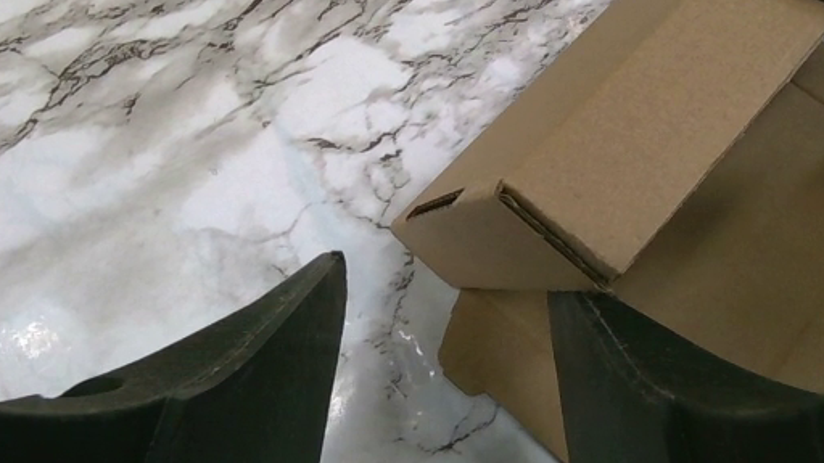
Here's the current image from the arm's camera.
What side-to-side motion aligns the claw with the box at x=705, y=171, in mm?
Right: 43 mm
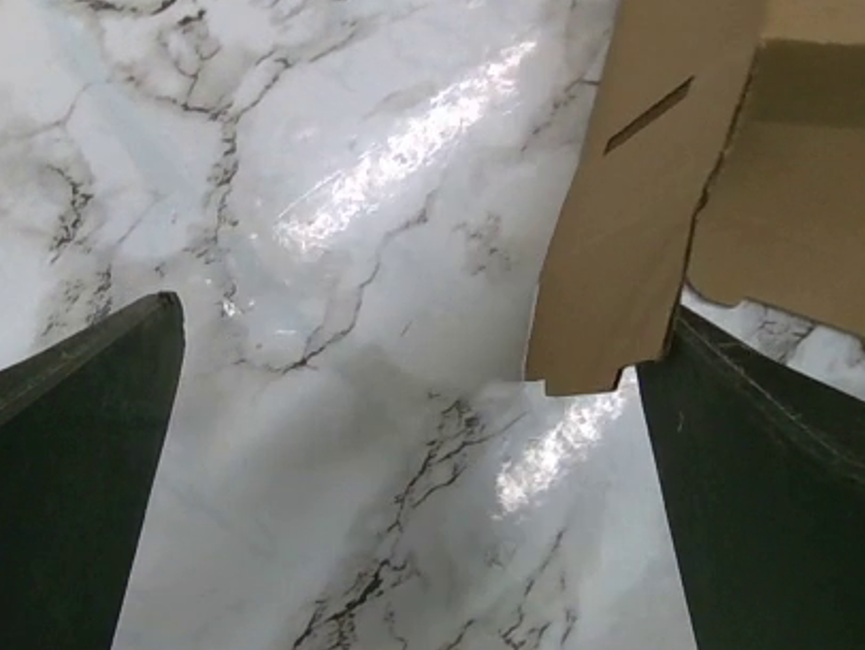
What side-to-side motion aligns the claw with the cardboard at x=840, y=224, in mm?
Right: 114 mm
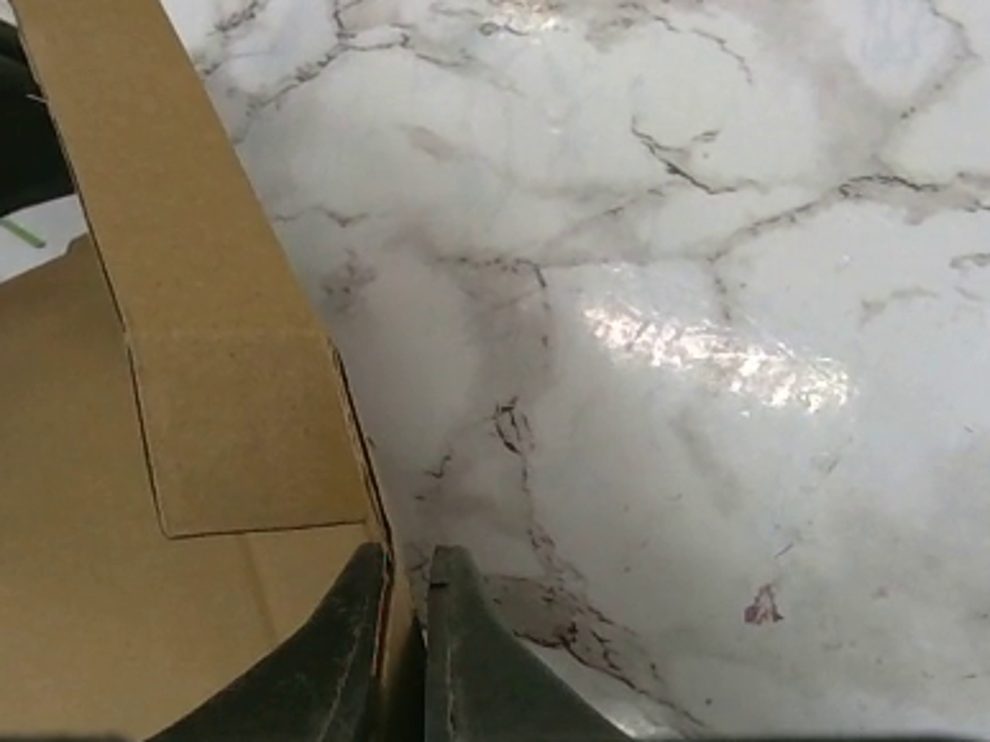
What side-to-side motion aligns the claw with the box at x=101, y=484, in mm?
Left: 69 mm
